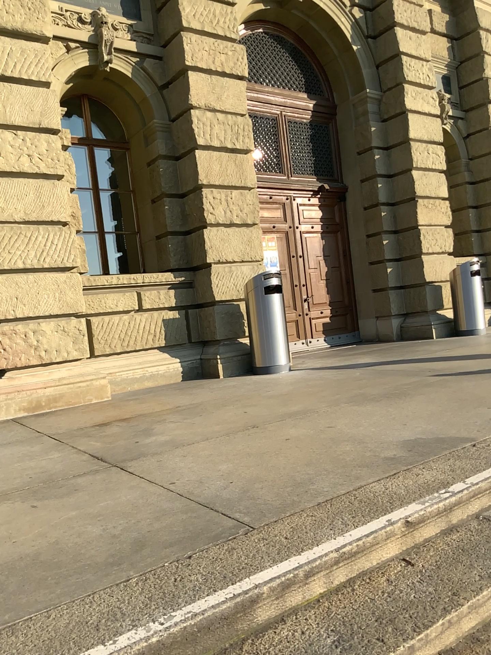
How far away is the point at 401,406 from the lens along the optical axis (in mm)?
3828

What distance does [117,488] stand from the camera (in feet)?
8.44

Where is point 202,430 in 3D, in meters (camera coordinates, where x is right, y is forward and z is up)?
(-0.29, 3.67, -0.74)

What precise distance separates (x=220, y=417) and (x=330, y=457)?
1.50 meters

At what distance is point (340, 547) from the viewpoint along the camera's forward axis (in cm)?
181

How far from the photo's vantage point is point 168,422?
160 inches

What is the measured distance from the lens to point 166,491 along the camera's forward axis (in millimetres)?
2471

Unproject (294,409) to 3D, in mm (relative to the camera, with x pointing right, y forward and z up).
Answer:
(378, 4129, -677)

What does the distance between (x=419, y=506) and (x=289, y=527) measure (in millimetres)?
505

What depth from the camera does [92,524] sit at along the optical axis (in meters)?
2.15

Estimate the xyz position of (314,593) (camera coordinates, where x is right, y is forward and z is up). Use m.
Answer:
(0.22, 1.71, -0.86)

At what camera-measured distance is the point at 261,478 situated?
252cm

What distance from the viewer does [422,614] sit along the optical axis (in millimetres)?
1588

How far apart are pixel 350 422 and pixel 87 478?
165cm

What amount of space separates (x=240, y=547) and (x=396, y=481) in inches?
31.6

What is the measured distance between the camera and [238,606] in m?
1.55

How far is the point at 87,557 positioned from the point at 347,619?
0.88 meters
